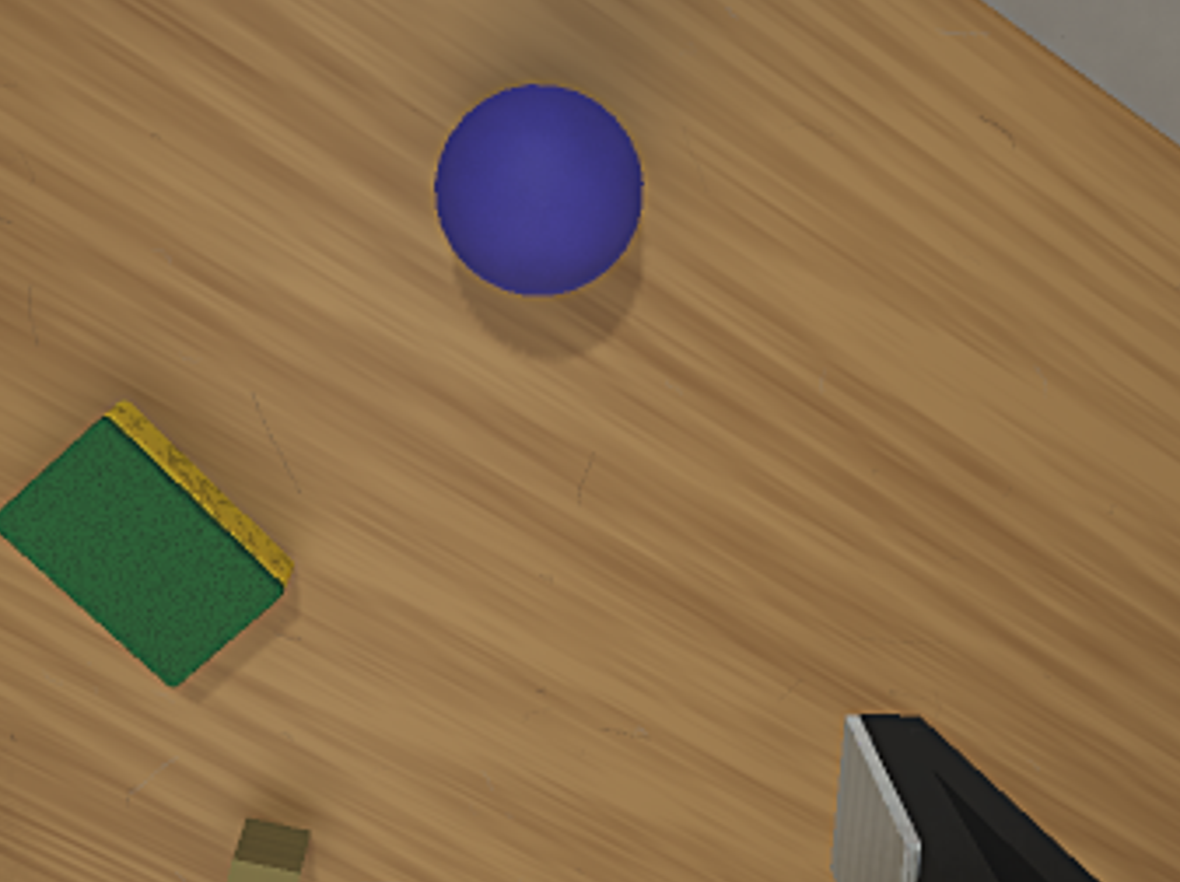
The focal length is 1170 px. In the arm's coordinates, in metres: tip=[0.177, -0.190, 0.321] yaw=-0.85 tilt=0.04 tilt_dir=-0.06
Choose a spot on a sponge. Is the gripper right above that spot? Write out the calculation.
Sponge: at (145, 544)
Where the gripper would land: (472, 262)
Gap right in the picture ~ -0.115 m
Gap up in the picture ~ -0.102 m
Picture right, in the arm's axes = (cos(yaw), sin(yaw)) = (cos(-0.85), sin(-0.85)) = (0.660, -0.751)
Picture up, in the arm's axes = (-sin(yaw), cos(yaw)) = (0.751, 0.660)
Move = gap right * picture right + gap up * picture up = -0.115 * (0.660, -0.751) + (-0.102) * (0.751, 0.660) = (-0.153, 0.019) m
Goal = tip + move = (0.177, -0.190) + (-0.153, 0.019) = (0.024, -0.171) m
Length of the move = sqrt((-0.153)**2 + 0.019**2) = 0.154 m
Lined up (within 0.02 m)? 0.154 >= 0.02, so no
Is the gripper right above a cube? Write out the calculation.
Cube: at (264, 873)
Where the gripper would land: (472, 262)
Gap right in the picture ~ -0.081 m
Gap up in the picture ~ -0.238 m
Picture right, in the arm's axes = (cos(yaw), sin(yaw)) = (cos(-0.85), sin(-0.85)) = (0.660, -0.751)
Picture up, in the arm's axes = (-sin(yaw), cos(yaw)) = (0.751, 0.660)
Move = gap right * picture right + gap up * picture up = -0.081 * (0.660, -0.751) + (-0.238) * (0.751, 0.660) = (-0.232, -0.096) m
Goal = tip + move = (0.177, -0.190) + (-0.232, -0.096) = (-0.055, -0.286) m
Length of the move = sqrt((-0.232)**2 + (-0.096)**2) = 0.251 m
Lined up (within 0.02 m)? 0.251 >= 0.02, so no
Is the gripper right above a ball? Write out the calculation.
Ball: at (537, 190)
Where the gripper would land: (472, 262)
Gap right in the picture ~ 0.020 m
Gap up in the picture ~ 0.024 m
Picture right, in the arm's axes = (cos(yaw), sin(yaw)) = (cos(-0.85), sin(-0.85)) = (0.660, -0.751)
Picture up, in the arm's axes = (-sin(yaw), cos(yaw)) = (0.751, 0.660)
Move = gap right * picture right + gap up * picture up = 0.020 * (0.660, -0.751) + 0.024 * (0.751, 0.660) = (0.031, 0.001) m
Goal = tip + move = (0.177, -0.190) + (0.031, 0.001) = (0.208, -0.189) m
Length of the move = sqrt(0.031**2 + 0.001**2) = 0.031 m
Lined up (within 0.02 m)? 0.031 >= 0.02, so no
